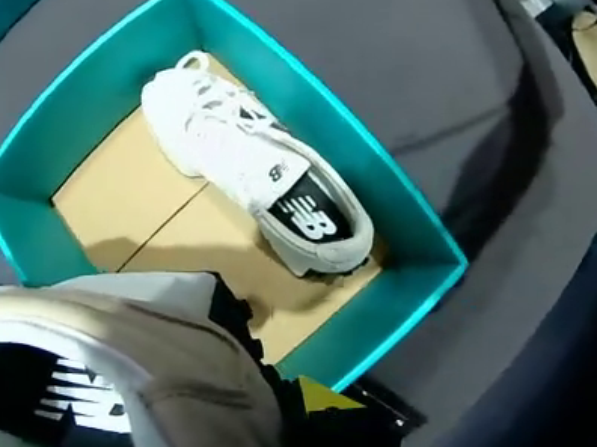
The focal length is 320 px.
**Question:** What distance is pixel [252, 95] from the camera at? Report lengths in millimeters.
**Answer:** About 359 millimeters from the camera.

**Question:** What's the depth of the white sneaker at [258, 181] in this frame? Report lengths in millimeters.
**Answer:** Around 258 millimeters.

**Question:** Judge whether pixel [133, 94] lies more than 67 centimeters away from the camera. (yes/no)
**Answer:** no

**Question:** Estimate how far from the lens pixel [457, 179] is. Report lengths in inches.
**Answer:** 15.3 inches.

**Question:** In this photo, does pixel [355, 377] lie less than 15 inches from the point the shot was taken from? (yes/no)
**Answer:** yes

